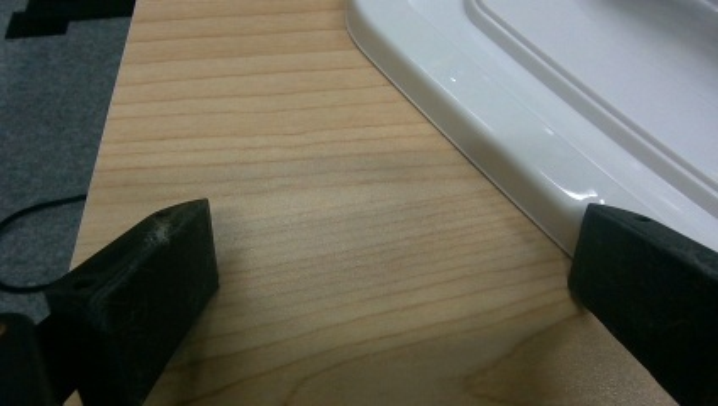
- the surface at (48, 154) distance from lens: 0.809m
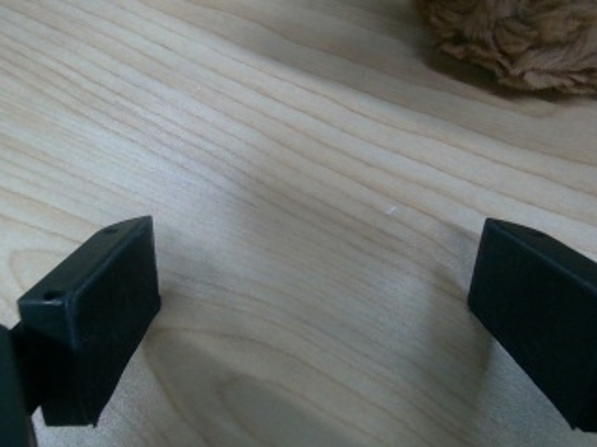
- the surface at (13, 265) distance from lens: 0.105m
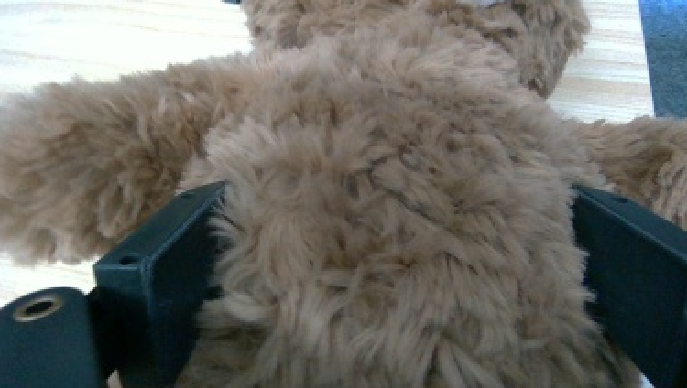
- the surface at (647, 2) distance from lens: 1.151m
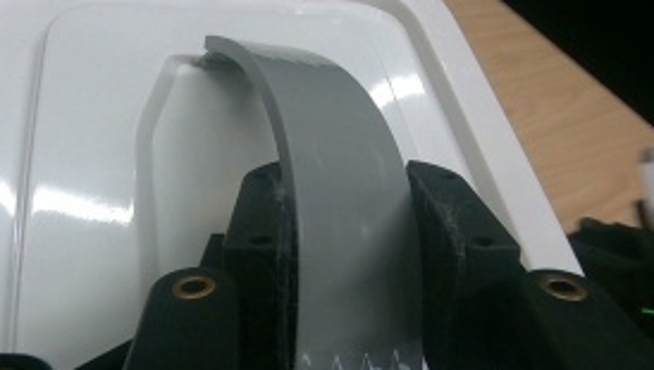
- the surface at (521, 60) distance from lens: 0.529m
